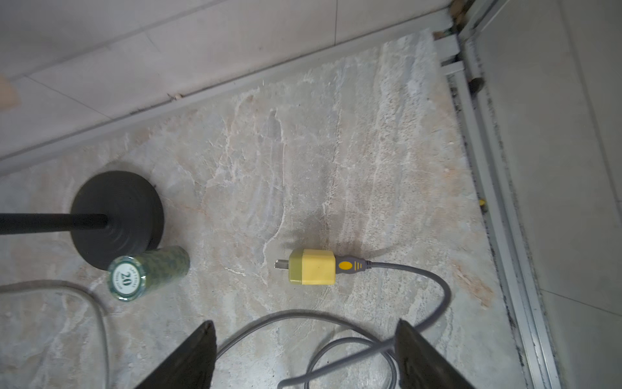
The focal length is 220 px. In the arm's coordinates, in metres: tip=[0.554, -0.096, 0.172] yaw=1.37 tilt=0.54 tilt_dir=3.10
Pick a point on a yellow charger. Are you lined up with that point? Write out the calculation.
Yellow charger: at (313, 267)
Going straight down, the gripper lands at: (313, 272)
Gap right in the picture ~ -0.001 m
Gap up in the picture ~ 0.004 m
Picture right, in the arm's axes = (cos(yaw), sin(yaw)) = (cos(1.37), sin(1.37)) = (0.199, 0.980)
Picture up, in the arm's axes = (-sin(yaw), cos(yaw)) = (-0.980, 0.199)
Move = gap right * picture right + gap up * picture up = -0.001 * (0.199, 0.980) + 0.004 * (-0.980, 0.199) = (-0.004, 0.000) m
Goal = tip + move = (0.554, -0.096) + (-0.004, 0.000) = (0.550, -0.096) m
Distance to move = sqrt((-0.004)**2 + 0.000**2) = 0.004 m
Lined up (within 0.02 m)? 0.004 < 0.02, so yes
